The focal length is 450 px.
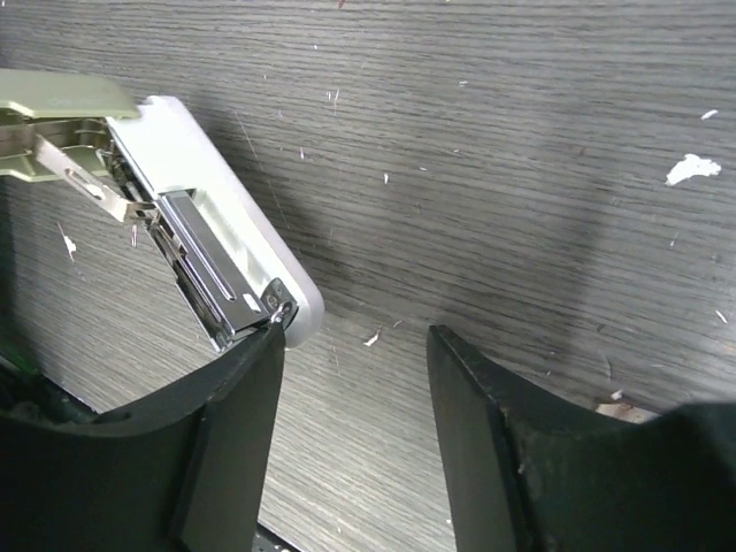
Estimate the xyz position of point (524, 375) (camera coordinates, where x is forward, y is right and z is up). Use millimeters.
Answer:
(140, 51, -29)

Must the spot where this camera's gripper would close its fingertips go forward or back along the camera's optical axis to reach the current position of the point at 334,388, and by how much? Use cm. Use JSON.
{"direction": "forward", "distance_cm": 2.8}

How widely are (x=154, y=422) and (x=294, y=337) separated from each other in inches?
2.96

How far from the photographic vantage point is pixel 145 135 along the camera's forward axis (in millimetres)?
142

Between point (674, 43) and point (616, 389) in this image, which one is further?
point (616, 389)

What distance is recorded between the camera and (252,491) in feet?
0.351

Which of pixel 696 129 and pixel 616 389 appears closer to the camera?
pixel 696 129

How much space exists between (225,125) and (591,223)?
0.447ft

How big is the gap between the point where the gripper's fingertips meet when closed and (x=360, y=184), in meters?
0.051

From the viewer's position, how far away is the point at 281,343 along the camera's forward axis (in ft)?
0.468

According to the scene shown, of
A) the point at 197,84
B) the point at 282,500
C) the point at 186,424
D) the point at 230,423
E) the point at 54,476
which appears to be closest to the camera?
the point at 54,476

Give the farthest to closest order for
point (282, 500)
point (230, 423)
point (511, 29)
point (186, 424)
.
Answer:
1. point (282, 500)
2. point (511, 29)
3. point (230, 423)
4. point (186, 424)

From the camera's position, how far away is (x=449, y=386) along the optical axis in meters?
0.114

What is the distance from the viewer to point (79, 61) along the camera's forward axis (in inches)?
8.38

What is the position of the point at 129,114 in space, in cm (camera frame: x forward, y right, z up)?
(14.0, -7.3, 5.2)

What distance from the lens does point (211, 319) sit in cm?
13.3

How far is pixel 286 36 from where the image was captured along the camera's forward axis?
0.156 metres

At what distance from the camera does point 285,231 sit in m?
0.173

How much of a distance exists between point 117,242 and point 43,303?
95mm

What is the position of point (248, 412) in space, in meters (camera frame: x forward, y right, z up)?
(0.104, -0.026, -0.030)

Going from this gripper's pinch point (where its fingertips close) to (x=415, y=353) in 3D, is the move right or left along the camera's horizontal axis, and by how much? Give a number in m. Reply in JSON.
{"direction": "right", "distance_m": 0.021}

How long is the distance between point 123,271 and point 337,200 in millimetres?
135

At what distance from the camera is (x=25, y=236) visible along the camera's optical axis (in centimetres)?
26.9

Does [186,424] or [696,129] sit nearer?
[186,424]

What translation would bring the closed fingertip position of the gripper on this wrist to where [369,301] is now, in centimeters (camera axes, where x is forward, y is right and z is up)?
(1.2, 0.5, 1.0)

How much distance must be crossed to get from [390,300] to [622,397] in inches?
2.97

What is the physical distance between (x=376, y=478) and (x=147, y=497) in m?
0.132
